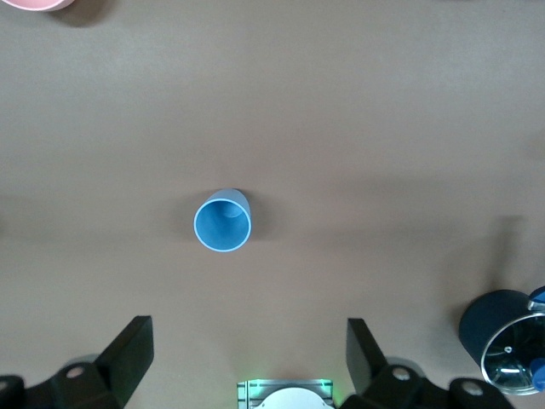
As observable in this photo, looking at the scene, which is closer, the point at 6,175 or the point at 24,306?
the point at 6,175

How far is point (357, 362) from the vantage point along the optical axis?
128 mm

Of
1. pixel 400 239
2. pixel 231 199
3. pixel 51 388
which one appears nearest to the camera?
pixel 51 388

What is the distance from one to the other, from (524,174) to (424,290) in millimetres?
263

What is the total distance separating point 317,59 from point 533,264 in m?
0.543

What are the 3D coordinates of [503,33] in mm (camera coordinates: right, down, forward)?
(342, -257, 488)

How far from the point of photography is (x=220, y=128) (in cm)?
51.6

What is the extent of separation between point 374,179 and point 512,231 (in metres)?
0.277

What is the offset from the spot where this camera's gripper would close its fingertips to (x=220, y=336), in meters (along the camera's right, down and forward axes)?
(-0.094, 0.193, 0.470)

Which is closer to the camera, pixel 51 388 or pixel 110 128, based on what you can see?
pixel 51 388

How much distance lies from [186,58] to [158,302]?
1.392 feet

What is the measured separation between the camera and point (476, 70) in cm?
50.2

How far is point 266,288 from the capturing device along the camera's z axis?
60.4cm

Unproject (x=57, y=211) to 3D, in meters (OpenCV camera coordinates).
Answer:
(-0.365, 0.010, 0.549)

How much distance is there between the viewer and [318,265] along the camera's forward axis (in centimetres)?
59.3

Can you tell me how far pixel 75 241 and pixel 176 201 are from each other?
19.5 cm

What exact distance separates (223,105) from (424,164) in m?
0.340

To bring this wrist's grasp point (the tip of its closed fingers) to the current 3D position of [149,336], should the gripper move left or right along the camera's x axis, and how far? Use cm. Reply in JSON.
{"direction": "left", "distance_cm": 4.5}

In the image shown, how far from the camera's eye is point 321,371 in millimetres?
665

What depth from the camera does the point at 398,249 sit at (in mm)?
588

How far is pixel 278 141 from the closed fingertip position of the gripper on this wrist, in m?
0.396

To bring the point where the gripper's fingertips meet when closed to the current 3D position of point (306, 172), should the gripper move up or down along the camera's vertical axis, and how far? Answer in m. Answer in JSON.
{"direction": "up", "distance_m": 0.114}

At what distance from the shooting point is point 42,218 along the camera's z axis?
0.551 meters

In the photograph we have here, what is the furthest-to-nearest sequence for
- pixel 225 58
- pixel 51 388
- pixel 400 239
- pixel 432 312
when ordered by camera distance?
pixel 432 312, pixel 400 239, pixel 225 58, pixel 51 388

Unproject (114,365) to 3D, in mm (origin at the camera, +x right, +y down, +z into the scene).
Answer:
(-56, 56, 114)

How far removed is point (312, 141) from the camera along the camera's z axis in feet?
1.728

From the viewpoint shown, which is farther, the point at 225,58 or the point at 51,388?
the point at 225,58
